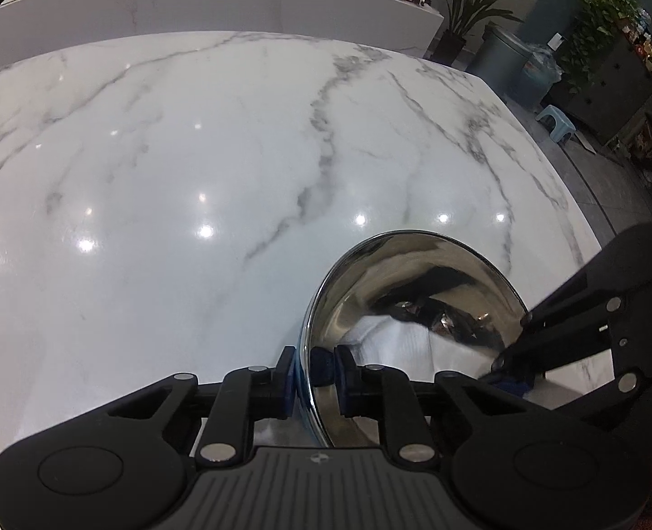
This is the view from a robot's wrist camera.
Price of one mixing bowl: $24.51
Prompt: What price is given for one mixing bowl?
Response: $24.51

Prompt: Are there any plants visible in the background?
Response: Yes, there are green plants in the background.

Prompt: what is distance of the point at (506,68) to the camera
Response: 129.5 cm.

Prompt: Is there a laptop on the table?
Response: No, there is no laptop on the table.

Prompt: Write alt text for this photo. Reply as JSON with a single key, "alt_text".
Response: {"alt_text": "Black robotic grippers at a shiny metal bowl with white material inside, on a marble-patterned surface"}

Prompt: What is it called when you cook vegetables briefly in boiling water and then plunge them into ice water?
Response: Blanching

